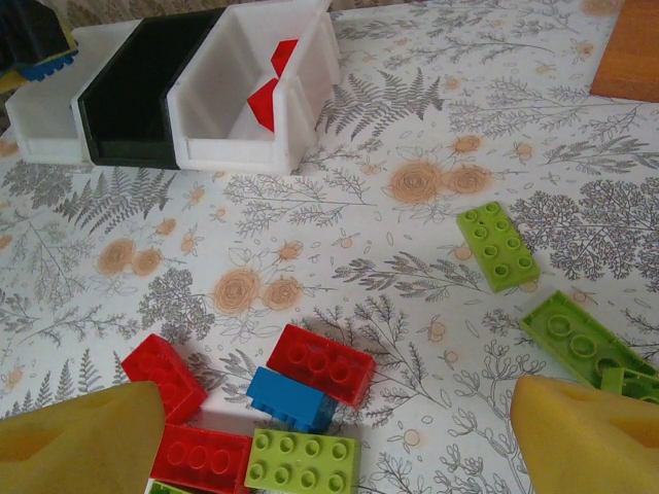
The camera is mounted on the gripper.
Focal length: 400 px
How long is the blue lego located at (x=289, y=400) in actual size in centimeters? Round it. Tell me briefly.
Around 5 cm long.

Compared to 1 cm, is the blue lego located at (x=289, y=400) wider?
Yes

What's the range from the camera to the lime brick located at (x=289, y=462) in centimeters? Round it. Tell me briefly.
Somewhere near 23 cm.

